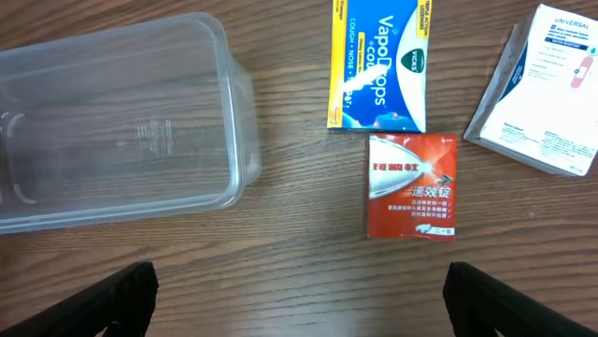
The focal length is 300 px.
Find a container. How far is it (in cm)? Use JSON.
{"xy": [129, 125], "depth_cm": 32.0}
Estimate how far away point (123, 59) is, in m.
0.319
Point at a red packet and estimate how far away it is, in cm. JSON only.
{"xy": [412, 172], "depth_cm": 24.8}
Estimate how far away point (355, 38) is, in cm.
25.2
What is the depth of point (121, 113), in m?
0.321
